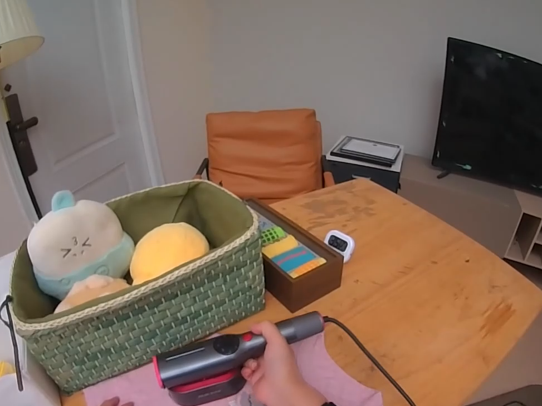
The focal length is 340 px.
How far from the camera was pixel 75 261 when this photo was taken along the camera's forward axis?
0.513 m

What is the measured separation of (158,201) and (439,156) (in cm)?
151.9

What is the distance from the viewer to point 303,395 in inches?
14.06

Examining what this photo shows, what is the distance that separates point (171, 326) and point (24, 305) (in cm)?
23.9

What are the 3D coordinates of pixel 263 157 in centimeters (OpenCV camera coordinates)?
(-3.4, -22.0, 165.2)

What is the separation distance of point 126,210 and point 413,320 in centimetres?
58.9

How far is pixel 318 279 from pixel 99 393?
1.354ft

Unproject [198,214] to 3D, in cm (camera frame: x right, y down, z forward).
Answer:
(-15.6, 2.4, 72.6)

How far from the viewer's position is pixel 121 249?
23.26 inches

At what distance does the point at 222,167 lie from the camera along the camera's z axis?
1672 mm

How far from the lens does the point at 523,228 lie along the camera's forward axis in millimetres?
1435

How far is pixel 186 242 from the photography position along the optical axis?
61.2 cm

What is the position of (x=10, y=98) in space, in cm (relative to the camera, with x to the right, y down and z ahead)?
(-112.5, -53.2, 115.0)

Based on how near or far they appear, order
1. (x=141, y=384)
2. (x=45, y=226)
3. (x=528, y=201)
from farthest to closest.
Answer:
(x=528, y=201), (x=45, y=226), (x=141, y=384)

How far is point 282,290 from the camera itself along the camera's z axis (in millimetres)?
562

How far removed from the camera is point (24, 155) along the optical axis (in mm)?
1262

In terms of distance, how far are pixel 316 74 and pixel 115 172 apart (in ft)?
3.971

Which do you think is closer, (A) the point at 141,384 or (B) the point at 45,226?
(A) the point at 141,384

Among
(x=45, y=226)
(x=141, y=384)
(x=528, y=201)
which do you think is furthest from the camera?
(x=528, y=201)

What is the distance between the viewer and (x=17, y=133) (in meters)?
1.194

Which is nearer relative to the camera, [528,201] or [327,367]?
[327,367]

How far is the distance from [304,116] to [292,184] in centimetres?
35.8
